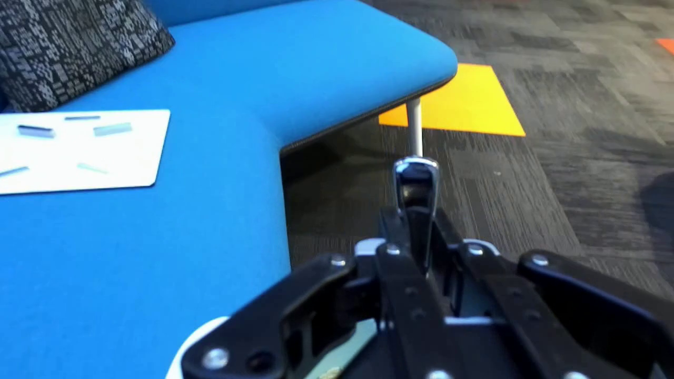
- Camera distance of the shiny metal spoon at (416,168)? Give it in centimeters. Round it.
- 16 cm.
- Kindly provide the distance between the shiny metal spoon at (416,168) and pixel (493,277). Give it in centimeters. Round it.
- 6 cm.
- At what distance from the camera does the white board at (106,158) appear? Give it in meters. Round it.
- 0.64 m.
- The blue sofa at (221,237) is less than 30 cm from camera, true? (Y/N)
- N.
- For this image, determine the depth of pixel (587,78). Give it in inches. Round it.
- 81 in.
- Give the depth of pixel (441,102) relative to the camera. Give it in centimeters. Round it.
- 176 cm.
